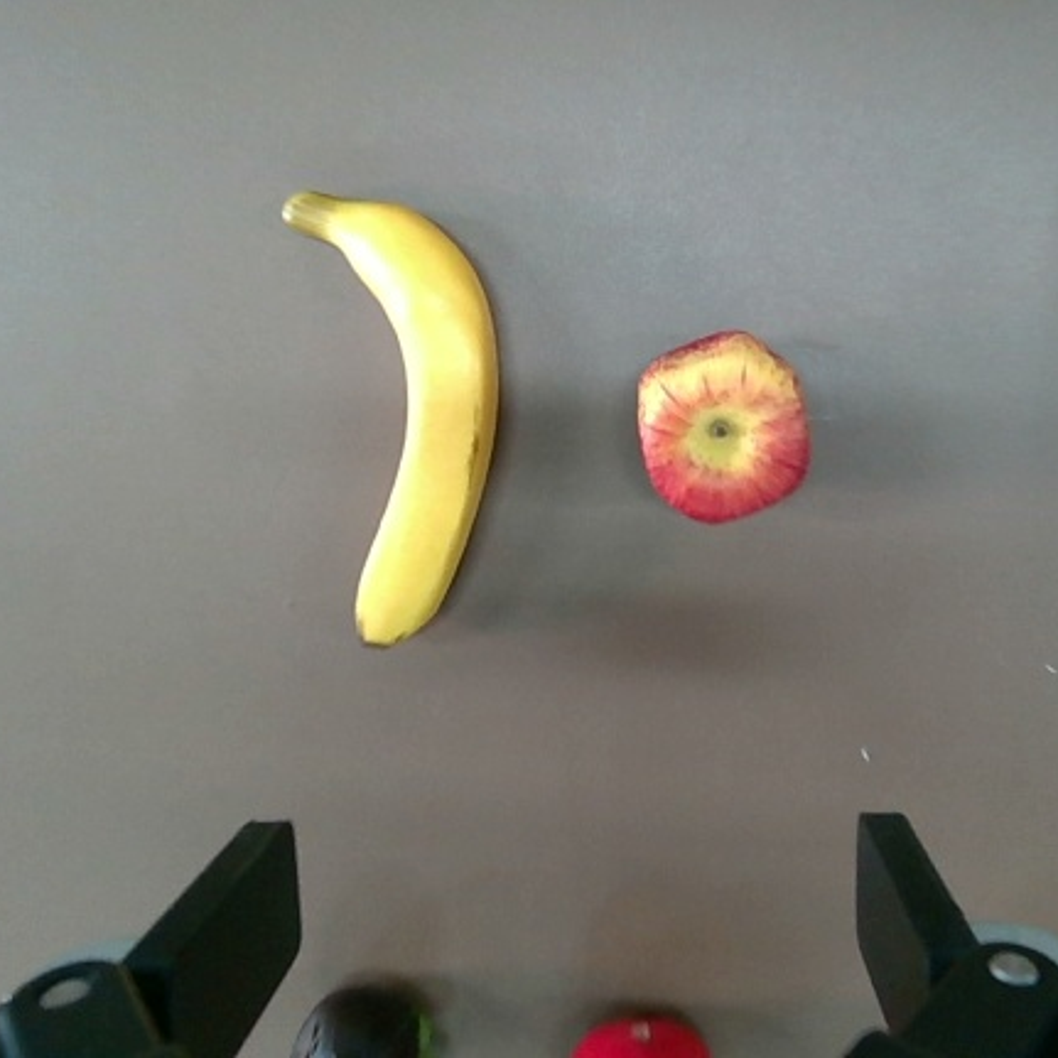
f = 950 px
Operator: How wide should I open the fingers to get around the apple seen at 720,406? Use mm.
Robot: roughly 61 millimetres
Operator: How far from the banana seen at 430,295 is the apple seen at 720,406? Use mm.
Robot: Straight line: 121 millimetres.
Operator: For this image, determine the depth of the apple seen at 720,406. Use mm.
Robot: Close to 347 millimetres.
